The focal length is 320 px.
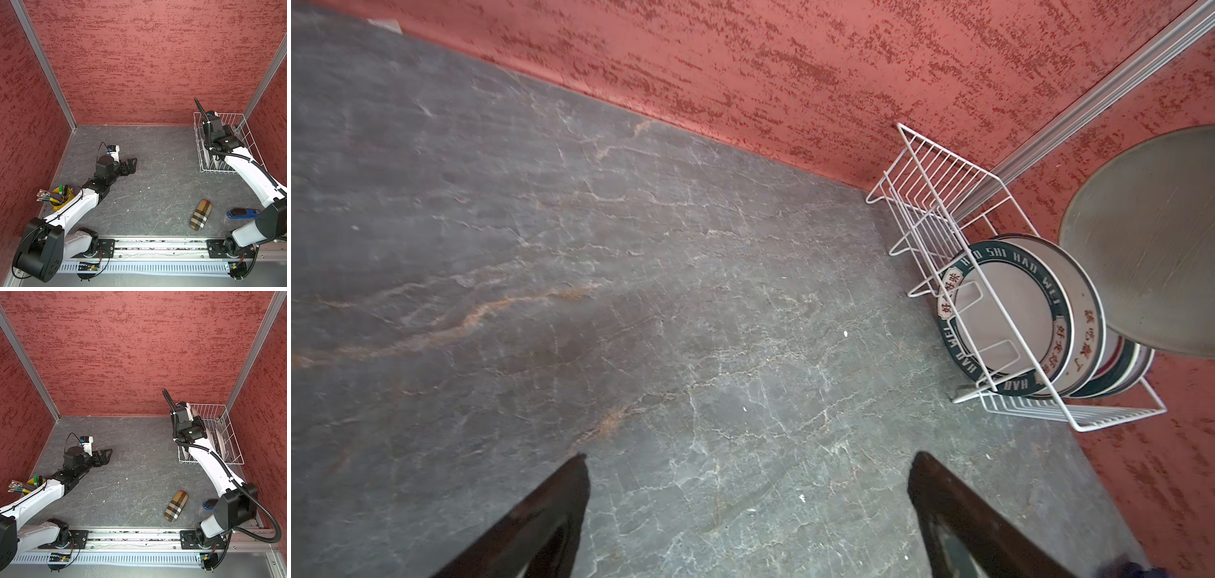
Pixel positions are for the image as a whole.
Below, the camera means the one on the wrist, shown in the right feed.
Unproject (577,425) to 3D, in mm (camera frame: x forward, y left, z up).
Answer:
(218, 115, -87)

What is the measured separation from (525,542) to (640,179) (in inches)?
13.35

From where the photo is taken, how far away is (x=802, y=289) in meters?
0.397

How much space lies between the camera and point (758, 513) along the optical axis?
24.6 centimetres

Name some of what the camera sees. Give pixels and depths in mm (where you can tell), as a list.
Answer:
- rack (941, 198)
- lettered plate (1030, 306): 368 mm

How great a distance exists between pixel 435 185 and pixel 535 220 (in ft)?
0.223

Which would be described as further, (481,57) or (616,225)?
(481,57)

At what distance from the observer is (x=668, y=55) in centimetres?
39.2

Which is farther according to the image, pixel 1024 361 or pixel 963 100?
pixel 963 100

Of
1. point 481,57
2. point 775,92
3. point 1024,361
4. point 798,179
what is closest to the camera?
point 481,57

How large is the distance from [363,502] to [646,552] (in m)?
0.144

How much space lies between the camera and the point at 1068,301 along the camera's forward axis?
1.052 feet

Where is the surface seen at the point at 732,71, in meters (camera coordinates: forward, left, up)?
(0.421, 0.023, 0.261)

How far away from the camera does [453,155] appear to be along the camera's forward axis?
0.886 feet

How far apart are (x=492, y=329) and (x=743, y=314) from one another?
20.2 cm

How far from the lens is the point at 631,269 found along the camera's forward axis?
297 mm

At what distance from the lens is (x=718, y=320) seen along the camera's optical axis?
12.37 inches

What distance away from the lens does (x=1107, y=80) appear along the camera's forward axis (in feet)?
1.859
